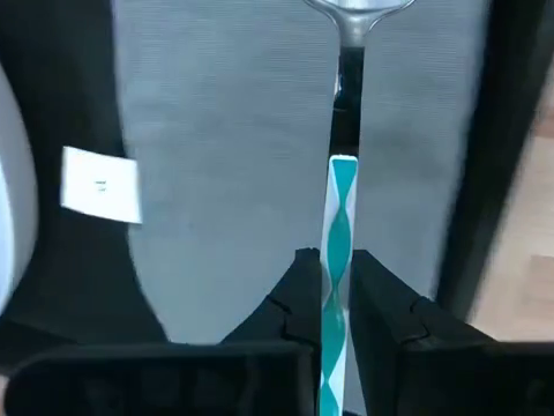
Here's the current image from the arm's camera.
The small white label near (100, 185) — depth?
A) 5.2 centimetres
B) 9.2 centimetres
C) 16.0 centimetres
C)

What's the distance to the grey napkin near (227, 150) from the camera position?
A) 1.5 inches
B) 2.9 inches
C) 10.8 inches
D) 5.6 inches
D)

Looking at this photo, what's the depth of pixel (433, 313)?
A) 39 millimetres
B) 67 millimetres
B)

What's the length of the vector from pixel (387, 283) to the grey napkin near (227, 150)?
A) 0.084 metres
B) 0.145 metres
A)

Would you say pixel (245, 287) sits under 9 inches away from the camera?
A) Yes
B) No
A)

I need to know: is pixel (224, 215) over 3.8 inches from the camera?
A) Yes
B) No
A)

